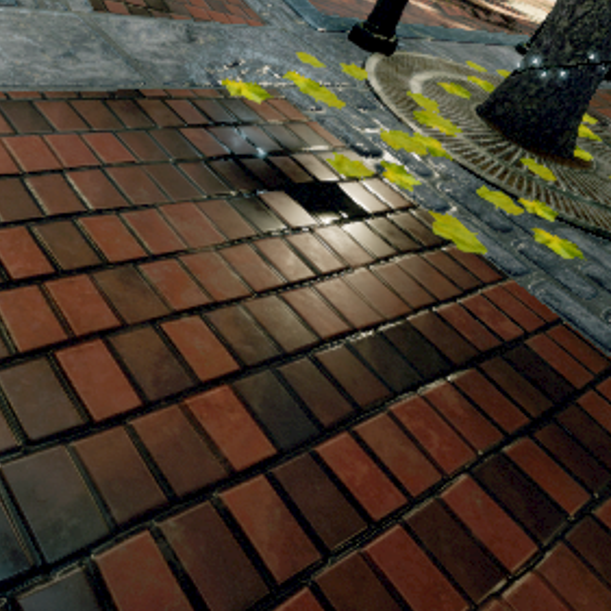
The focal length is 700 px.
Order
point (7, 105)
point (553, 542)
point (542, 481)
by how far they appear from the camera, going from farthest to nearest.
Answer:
1. point (7, 105)
2. point (542, 481)
3. point (553, 542)

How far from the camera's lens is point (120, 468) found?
4.13 ft

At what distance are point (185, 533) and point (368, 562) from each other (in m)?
0.34

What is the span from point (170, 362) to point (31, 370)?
30cm

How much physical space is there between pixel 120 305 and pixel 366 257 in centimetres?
86

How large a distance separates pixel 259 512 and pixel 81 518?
32cm

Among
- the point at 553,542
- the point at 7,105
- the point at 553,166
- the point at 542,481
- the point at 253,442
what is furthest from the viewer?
the point at 553,166

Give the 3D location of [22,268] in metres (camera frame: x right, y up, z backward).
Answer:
(-0.63, 0.08, -1.48)

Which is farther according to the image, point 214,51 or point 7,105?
point 214,51

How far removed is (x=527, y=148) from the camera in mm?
3494

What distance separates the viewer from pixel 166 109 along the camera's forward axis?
234 centimetres

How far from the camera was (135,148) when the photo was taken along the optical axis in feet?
6.77

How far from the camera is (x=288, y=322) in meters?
1.76

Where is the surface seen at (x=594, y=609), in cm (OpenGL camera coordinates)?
(51, -54, -154)

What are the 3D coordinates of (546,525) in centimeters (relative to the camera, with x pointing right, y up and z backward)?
(48, -43, -166)

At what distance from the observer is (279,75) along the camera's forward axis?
3.00 m

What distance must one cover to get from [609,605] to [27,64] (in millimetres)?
2087

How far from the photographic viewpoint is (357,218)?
91.8 inches

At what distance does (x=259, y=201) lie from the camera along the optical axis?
2.15 metres

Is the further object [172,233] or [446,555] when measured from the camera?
[172,233]

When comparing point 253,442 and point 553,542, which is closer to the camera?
point 253,442

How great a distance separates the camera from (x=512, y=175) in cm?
312

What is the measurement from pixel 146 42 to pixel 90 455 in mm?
1992
